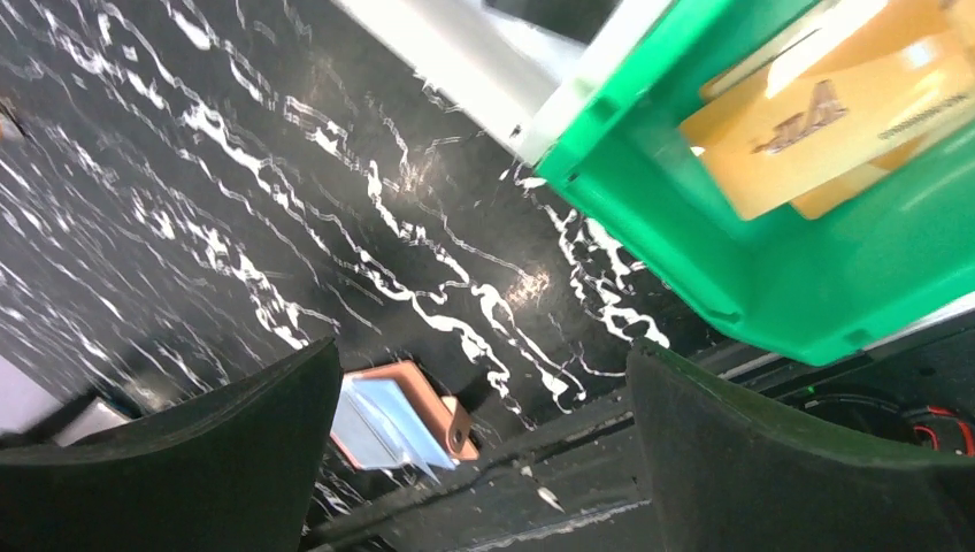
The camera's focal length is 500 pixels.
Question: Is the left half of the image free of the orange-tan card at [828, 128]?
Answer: yes

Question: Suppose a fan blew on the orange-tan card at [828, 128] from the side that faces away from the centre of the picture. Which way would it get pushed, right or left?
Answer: left

